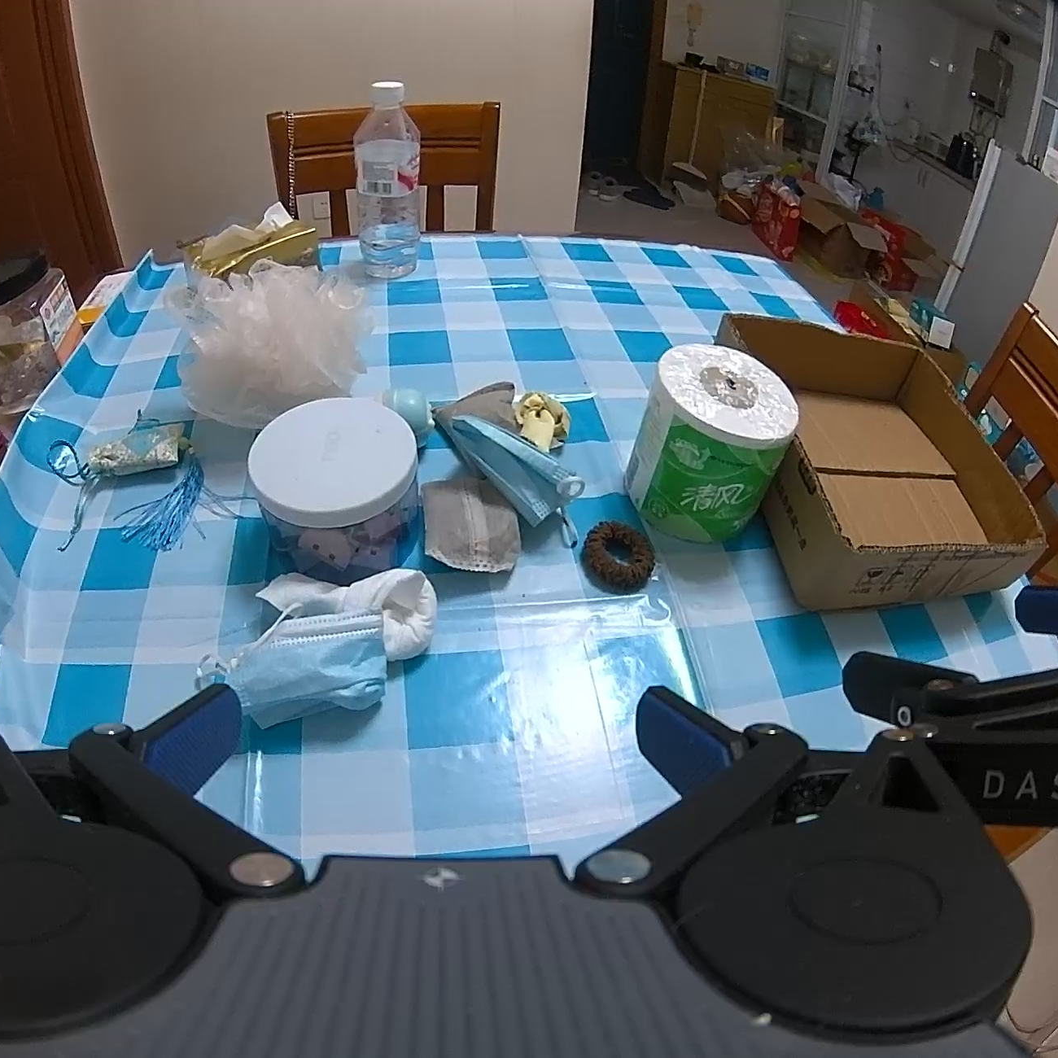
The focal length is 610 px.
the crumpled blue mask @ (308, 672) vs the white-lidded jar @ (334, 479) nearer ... the crumpled blue mask
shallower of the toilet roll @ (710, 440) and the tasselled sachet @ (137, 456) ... the toilet roll
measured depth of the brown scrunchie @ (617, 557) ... 38.3 centimetres
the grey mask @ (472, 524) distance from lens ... 37.2 centimetres
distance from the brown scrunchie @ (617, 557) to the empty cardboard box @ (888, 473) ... 28.7 centimetres
